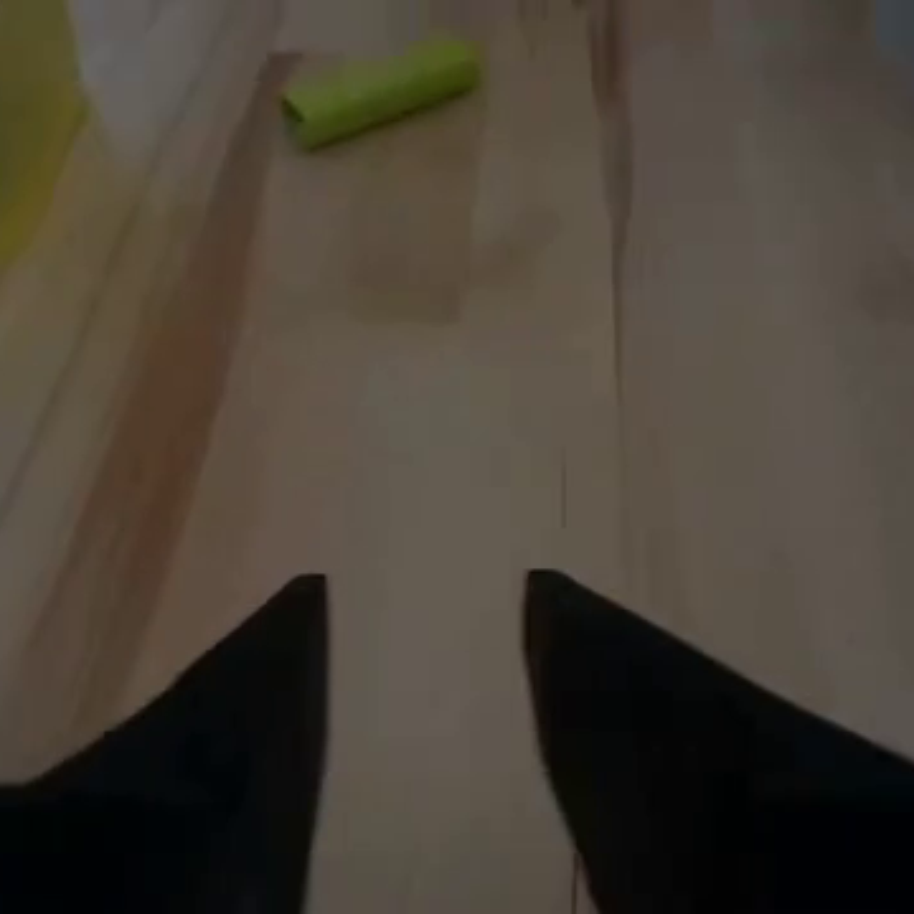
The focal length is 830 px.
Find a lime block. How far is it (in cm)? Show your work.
Location: (382, 92)
Edge pixels: (288, 121), (481, 57)
Span in the image = sqrt((481 - 288)^2 + (121 - 57)^2) = 203 px
Actual span: about 7.9 cm
Depth = focal length * actual span / span in the image = 830 * 7.9 / 203 = 32.3 cm
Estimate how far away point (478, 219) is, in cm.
27.3
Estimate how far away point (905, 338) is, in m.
0.234
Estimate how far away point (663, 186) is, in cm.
27.6
